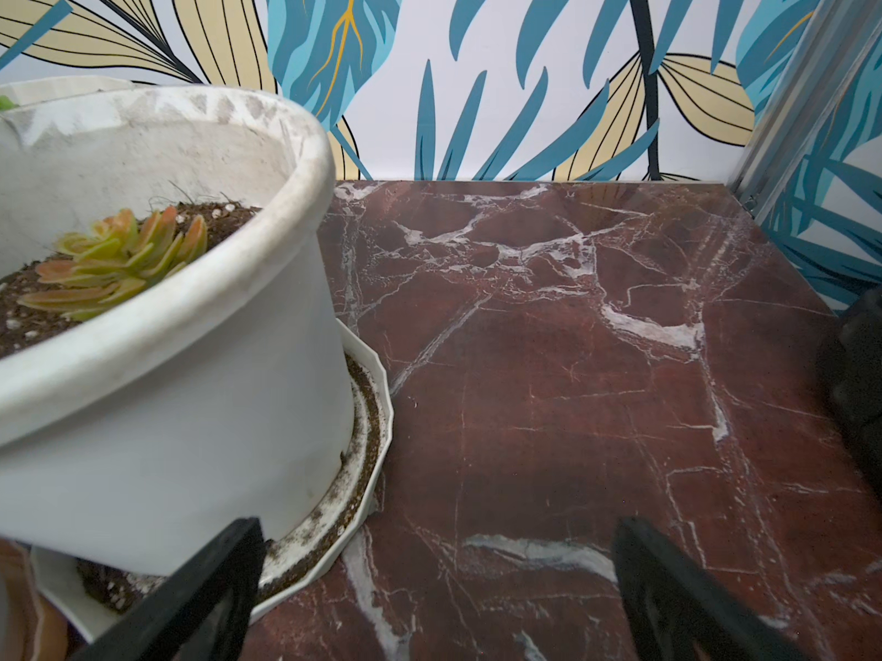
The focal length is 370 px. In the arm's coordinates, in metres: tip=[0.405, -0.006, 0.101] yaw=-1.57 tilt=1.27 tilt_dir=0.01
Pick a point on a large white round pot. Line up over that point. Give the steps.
Large white round pot: pixel (146, 401)
Where the gripper would land: (443, 614)
Error right in the picture ≈ -0.065 m
Error up in the picture ≈ 0.015 m
Picture right, in the arm's axes = (cos(yaw), sin(yaw)) = (cos(-1.57), sin(-1.57)) = (0.001, -1.000)
Picture up, in the arm's axes = (-sin(yaw), cos(yaw)) = (1.000, 0.001)
Move = error right × picture right + error up × picture up = -0.065 × (0.001, -1.000) + 0.015 × (1.000, 0.001) = (0.015, 0.065) m
Goal = tip + move = (0.405, -0.006) + (0.015, 0.065) = (0.420, 0.059) m
Distance to move = √(0.015² + 0.065²) = 0.067 m
Lined up before the move (within 0.02 m)? 0.067 ≥ 0.02, so no
